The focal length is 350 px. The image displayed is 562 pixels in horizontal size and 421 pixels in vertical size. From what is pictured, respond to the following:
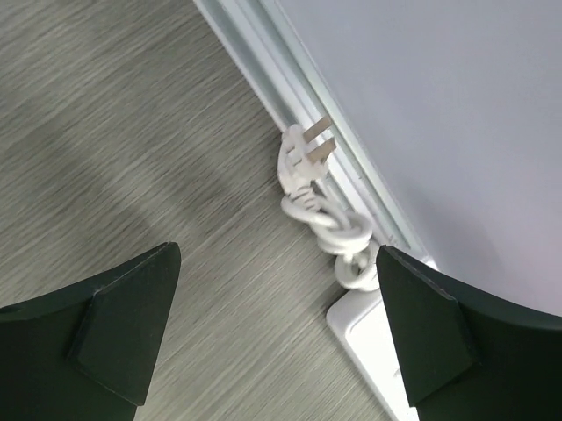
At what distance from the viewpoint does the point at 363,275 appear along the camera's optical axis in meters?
0.221

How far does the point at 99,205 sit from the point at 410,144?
18.4 cm

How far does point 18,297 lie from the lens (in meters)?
0.169

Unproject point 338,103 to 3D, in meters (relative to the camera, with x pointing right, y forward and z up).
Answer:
(0.036, 0.222, 0.069)

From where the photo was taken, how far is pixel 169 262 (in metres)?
0.139

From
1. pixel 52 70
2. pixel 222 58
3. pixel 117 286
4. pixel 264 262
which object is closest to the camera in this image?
pixel 117 286

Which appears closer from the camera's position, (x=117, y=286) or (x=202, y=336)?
(x=117, y=286)

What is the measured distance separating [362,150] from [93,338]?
0.195 m

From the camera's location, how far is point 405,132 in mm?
212

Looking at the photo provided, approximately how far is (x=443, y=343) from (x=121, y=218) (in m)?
0.161

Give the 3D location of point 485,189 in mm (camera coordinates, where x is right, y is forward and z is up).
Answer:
(116, 195, 12)

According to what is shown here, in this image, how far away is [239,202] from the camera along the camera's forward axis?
20.4 centimetres

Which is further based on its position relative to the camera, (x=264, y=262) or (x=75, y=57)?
(x=264, y=262)

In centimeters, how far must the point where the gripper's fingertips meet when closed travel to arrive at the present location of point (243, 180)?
6.8

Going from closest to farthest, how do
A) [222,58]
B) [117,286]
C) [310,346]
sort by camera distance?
1. [117,286]
2. [222,58]
3. [310,346]

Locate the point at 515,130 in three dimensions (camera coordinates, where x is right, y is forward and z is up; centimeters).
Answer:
(10.5, 15.3, 3.6)

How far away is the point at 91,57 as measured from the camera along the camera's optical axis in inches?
6.61

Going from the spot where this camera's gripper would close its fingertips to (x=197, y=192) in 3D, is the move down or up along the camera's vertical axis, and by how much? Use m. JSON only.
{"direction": "up", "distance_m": 0.028}

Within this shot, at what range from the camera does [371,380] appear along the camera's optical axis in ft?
0.782

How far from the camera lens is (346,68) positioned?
0.211 metres

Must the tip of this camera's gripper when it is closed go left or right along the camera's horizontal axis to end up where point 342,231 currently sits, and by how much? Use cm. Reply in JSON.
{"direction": "right", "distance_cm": 4.0}

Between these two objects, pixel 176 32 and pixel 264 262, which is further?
pixel 264 262

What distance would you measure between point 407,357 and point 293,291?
0.120 m

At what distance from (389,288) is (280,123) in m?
0.121

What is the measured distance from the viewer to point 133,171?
0.594 feet

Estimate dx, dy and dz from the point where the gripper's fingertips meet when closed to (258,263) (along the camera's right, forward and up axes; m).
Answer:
(-0.012, 0.064, -0.015)

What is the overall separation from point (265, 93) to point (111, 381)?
6.44 inches
